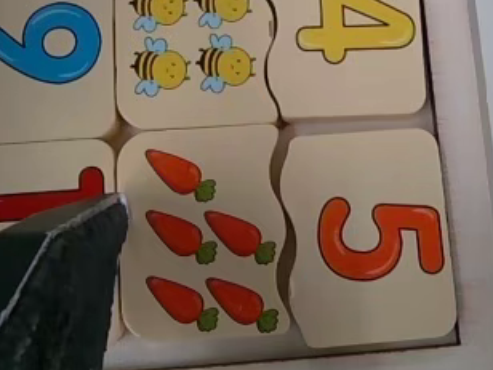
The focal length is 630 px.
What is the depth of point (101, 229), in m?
0.093
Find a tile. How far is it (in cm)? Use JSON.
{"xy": [362, 194], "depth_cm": 11.0}
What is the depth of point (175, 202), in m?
0.108
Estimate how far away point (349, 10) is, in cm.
11.4
